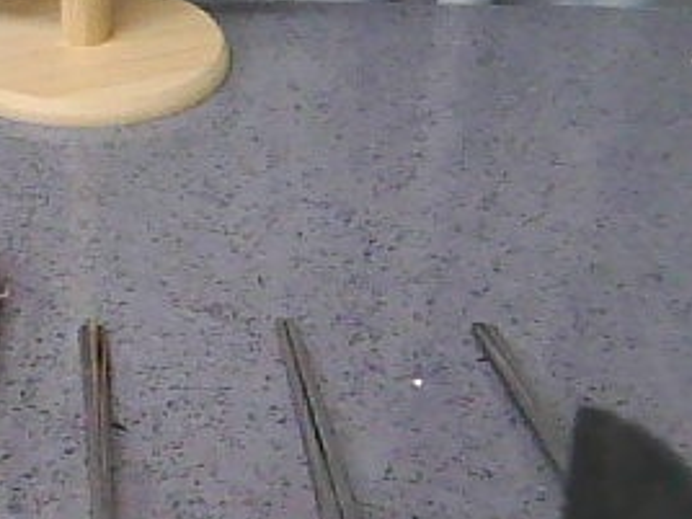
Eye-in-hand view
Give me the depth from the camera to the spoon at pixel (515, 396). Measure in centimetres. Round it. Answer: 45
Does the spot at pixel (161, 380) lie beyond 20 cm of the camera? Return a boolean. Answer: True
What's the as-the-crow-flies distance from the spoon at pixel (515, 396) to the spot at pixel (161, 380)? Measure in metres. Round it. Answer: 0.12
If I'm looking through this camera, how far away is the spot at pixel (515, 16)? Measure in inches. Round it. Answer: 28
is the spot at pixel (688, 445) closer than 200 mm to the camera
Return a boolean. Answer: False
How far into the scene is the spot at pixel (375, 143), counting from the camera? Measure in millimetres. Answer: 591
